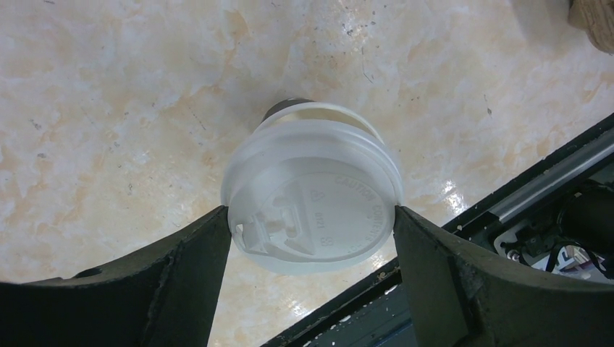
Looking through the camera, the spot at [357, 233] is about 150 millimetres away.
How much farther the spot at [589, 131] is than the spot at [533, 270] from the camera: 247 millimetres.
Between the spot at [266, 38] and the spot at [313, 163], the greater distance from the camera belongs to the spot at [266, 38].
The camera sees the spot at [256, 35] at a depth of 242 millimetres.
